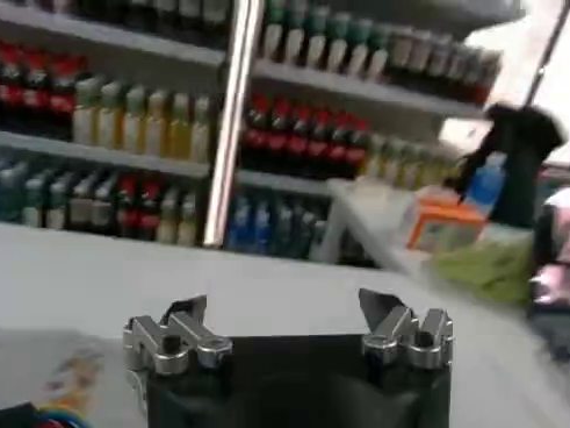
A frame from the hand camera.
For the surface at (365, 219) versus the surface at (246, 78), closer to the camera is the surface at (365, 219).
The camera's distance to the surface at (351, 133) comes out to 136 centimetres.
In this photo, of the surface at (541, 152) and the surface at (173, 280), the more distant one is the surface at (541, 152).
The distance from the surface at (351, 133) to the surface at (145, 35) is 73 centimetres.
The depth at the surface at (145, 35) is 113 centimetres.
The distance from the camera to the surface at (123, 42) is 114 centimetres.
